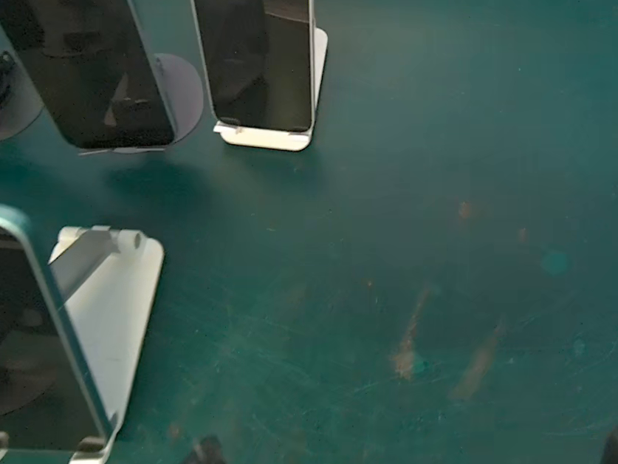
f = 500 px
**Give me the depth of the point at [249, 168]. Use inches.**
about 14.6 in

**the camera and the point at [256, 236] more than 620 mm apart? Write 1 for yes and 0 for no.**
0

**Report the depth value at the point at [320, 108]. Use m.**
about 0.385 m

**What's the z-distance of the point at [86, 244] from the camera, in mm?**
about 323 mm

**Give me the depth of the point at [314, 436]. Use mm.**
about 304 mm

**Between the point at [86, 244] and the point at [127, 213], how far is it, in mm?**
about 48 mm

